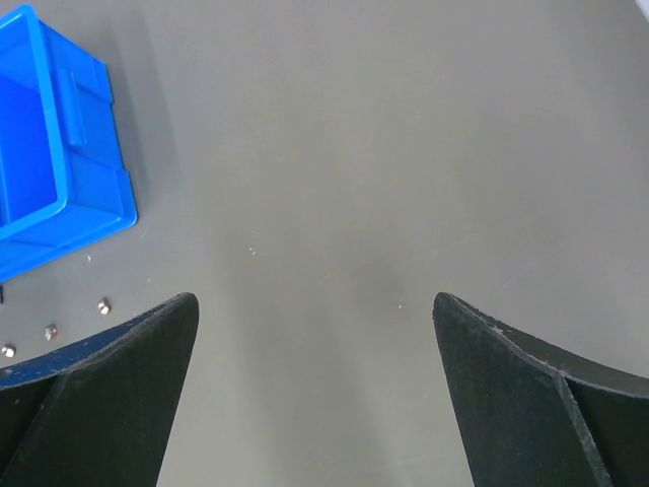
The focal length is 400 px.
The distance from the camera to point (225, 49) is 38.1 cm.
The distance from the camera to point (337, 309) is 31.9 cm.
The distance from the camera to point (204, 59) is 38.7 cm.
The distance from the camera to point (29, 334) is 40.7 cm.
The distance from the camera to point (573, 299) is 27.3 cm.
